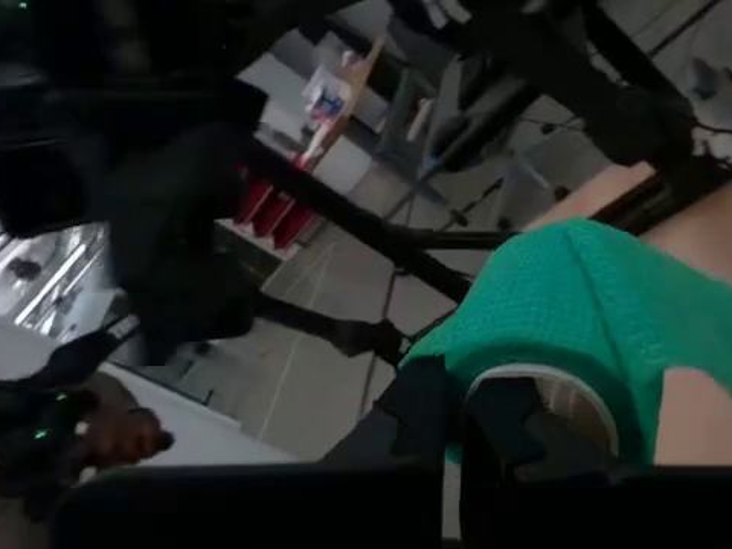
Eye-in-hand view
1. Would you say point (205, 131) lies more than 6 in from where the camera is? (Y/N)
Y
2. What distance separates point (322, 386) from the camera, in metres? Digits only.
3.510
